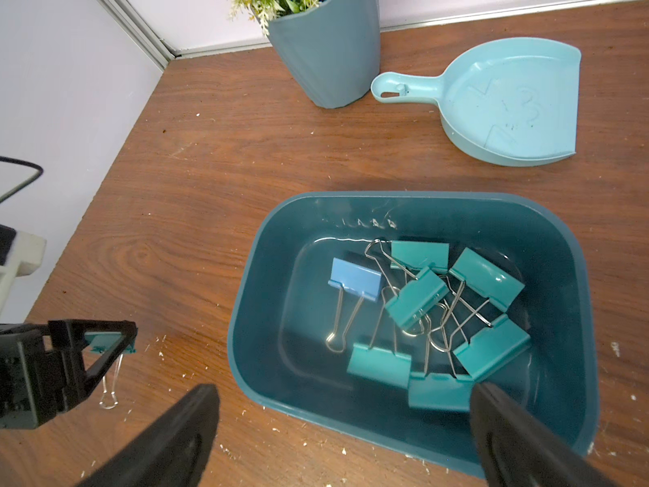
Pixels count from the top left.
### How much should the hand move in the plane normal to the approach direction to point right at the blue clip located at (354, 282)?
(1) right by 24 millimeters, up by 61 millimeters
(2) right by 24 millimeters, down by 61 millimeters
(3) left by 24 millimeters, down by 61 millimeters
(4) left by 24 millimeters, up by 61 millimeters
2

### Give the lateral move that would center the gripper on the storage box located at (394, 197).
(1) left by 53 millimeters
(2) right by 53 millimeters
2

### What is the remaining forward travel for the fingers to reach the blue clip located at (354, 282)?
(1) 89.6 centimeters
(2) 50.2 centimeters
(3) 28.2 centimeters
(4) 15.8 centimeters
4

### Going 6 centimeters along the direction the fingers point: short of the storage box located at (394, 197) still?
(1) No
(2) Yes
2

